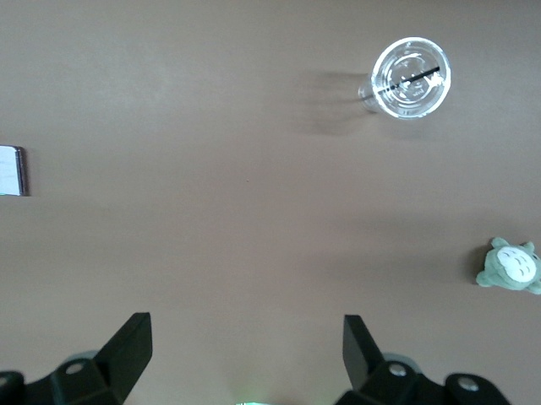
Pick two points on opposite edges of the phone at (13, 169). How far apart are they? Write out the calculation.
True span ≈ 8.4 cm
Edge pixels: (13, 146), (13, 195)
Span in pixels = 195 - 146 = 49 px
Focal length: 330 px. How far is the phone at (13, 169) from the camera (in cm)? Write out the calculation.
Distance from the camera = focal length · true span / span in pixels = 330 · 8.4 / 49 = 56.6 cm
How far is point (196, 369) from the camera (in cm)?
65.8
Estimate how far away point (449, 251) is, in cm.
60.2
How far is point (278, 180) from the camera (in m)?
0.575
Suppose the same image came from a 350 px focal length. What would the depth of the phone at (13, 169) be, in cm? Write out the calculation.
Distance from the camera = focal length · true span / span in pixels = 350 · 8.4 / 49 = 60.0 cm
